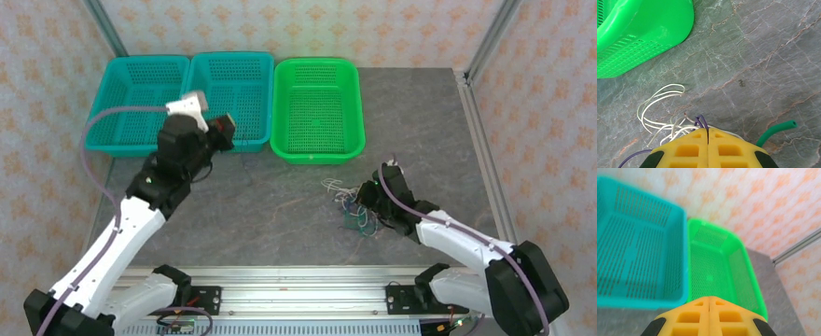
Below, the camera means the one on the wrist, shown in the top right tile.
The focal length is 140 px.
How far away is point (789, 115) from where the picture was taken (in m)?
0.119

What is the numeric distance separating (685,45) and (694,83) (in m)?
0.054

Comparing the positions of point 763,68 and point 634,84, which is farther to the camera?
point 634,84

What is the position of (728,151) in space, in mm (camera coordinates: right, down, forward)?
(10, 34, 73)

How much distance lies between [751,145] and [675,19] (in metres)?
0.136

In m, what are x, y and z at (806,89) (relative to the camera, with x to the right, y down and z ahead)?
(0.079, 0.004, 0.115)

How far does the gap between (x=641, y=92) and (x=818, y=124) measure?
0.720ft

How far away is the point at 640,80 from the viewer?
22.6 cm

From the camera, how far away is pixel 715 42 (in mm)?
165

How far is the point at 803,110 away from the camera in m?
0.115

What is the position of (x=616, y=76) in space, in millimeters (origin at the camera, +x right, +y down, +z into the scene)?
(-154, -13, 238)

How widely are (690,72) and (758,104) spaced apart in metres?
0.088

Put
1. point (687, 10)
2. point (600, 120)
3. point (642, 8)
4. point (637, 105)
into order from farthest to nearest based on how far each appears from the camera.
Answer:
1. point (600, 120)
2. point (637, 105)
3. point (687, 10)
4. point (642, 8)

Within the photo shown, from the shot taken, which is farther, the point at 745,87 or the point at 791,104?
the point at 745,87

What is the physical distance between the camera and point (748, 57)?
5.62 inches

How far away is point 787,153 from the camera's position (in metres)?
0.117

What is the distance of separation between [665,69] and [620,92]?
11.4 cm

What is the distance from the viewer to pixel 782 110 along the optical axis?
0.403 feet

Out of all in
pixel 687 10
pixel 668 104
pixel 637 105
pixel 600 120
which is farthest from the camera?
pixel 600 120

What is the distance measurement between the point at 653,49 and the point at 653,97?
7.2cm

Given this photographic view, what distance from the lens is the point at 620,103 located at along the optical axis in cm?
24.7

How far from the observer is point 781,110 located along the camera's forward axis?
12.3cm

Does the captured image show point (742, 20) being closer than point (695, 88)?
Yes
